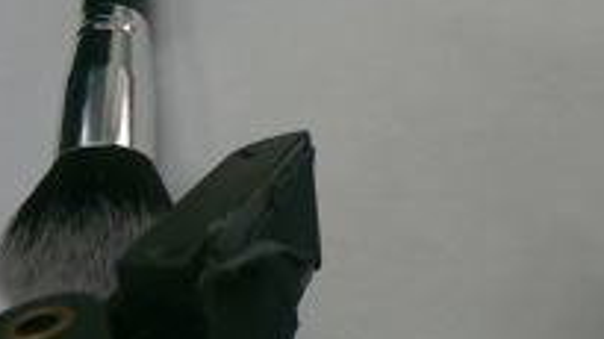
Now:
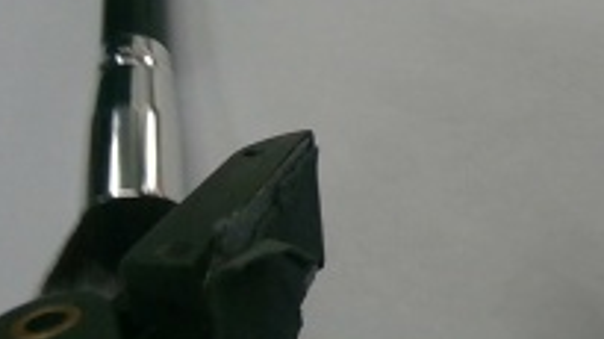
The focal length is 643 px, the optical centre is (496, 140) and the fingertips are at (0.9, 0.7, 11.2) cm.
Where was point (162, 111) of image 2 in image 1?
[138, 74]
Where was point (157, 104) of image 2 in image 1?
[133, 67]
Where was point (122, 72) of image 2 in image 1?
[100, 36]
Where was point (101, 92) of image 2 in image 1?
[79, 53]
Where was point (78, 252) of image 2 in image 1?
[45, 196]
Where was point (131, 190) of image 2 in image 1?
[101, 142]
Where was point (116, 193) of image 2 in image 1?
[86, 144]
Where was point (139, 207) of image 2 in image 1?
[109, 157]
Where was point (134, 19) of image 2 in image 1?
out of view
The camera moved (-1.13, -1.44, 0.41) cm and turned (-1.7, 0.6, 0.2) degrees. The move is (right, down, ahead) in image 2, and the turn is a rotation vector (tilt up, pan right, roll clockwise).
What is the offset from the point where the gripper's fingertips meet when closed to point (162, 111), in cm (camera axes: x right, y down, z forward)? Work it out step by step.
Same point in image 1: (138, 74)
Lens distortion: small
Without the rotation = (138, 74) rotated by (1.7, -0.6, -0.2) degrees = (128, 55)
Parallax in y = 55 − 111 = -56 px
Pixels from centre = 55 − 140 = -85 px
Depth = (focal length × move down − pixels from centre × move ahead) ÷ parallax = (643 × (-1.44) − (-85) × 0.41) ÷ (-56) = (-925.92 − (-34.85)) ÷ (-56) = -891.07 ÷ (-56) = 15.9 cm
Right of the camera = (x − centre x) × depth ÷ focal length = (162 − 496) × 15.9 ÷ 643 = -8.3 cm
Down from the camera = (y − centre y) × depth ÷ focal length = (111 − 140) × 15.9 ÷ 643 = -0.7 cm
Offset = (right, down, depth) − fingertips = (-8.3, -0.7, 15.9) − (0.9, 0.7, 11.2) = (-9.2, -1.4, 4.7) cm
Would the fingertips close on that exact spot? no
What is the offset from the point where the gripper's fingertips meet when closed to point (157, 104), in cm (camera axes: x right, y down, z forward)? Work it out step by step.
Same point in image 1: (133, 67)
Lens distortion: small
Without the rotation = (133, 67) rotated by (1.7, -0.6, -0.2) degrees = (122, 48)
Parallax in y = 48 − 104 = -56 px
Pixels from centre = 48 − 140 = -92 px
Depth = (focal length × move down − pixels from centre × move ahead) ÷ parallax = (643 × (-1.44) − (-92) × 0.41) ÷ (-56) = (-925.92 − (-37.72)) ÷ (-56) = -888.2 ÷ (-56) = 15.9 cm
Right of the camera = (x − centre x) × depth ÷ focal length = (157 − 496) × 15.9 ÷ 643 = -8.4 cm
Down from the camera = (y − centre y) × depth ÷ focal length = (104 − 140) × 15.9 ÷ 643 = -0.9 cm
Offset = (right, down, depth) − fingertips = (-8.4, -0.9, 15.9) − (0.9, 0.7, 11.2) = (-9.3, -1.6, 4.7) cm
Would the fingertips close on that exact spot? no
